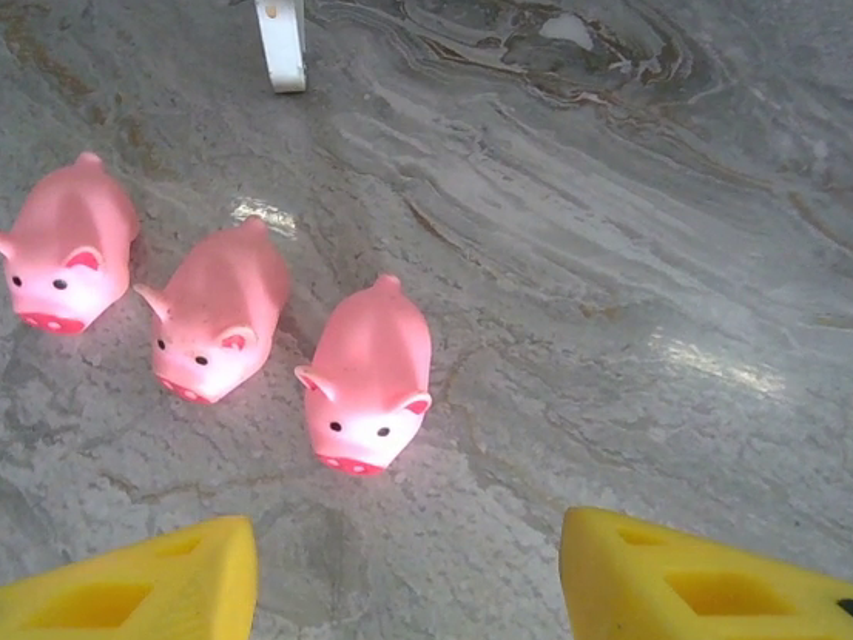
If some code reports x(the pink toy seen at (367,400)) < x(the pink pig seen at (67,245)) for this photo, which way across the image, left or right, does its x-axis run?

left

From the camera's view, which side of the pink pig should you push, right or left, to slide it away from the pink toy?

right

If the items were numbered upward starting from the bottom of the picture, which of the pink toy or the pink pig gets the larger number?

the pink pig

